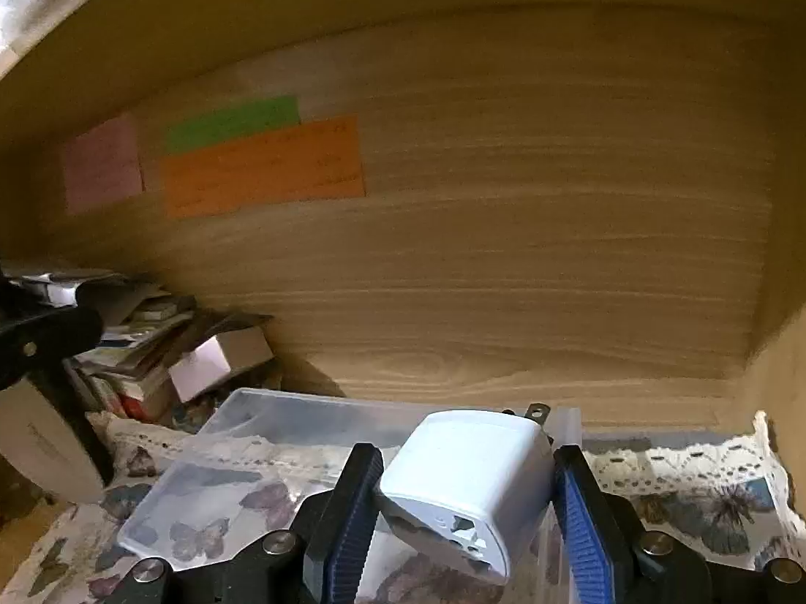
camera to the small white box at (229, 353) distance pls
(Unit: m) Maybe 0.34 m.
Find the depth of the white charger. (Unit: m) Depth: 0.09 m.
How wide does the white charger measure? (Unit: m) That'd be about 0.04 m.
